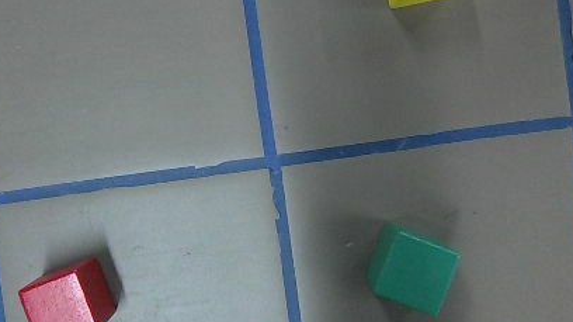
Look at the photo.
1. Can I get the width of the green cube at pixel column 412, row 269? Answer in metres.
0.057 m.
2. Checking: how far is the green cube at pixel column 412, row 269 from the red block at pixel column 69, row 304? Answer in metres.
0.251 m.
